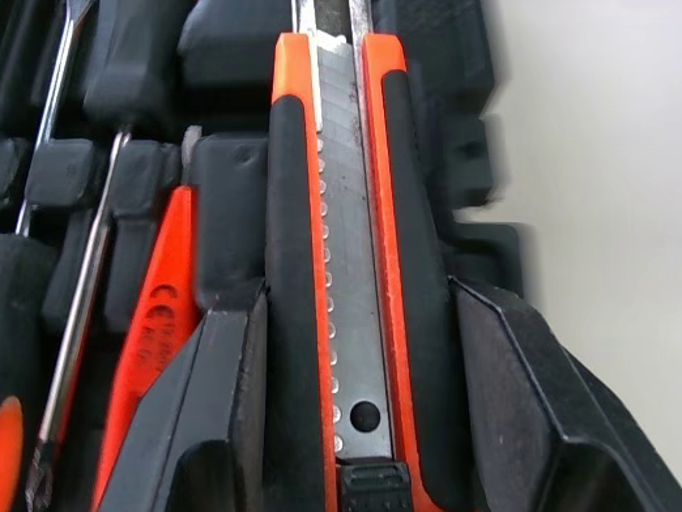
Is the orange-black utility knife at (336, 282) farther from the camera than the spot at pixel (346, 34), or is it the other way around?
the spot at pixel (346, 34)
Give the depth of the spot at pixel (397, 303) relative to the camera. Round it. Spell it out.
ten centimetres
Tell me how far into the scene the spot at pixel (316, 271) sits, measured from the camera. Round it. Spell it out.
eleven centimetres
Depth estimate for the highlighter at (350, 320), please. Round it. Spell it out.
not in the image
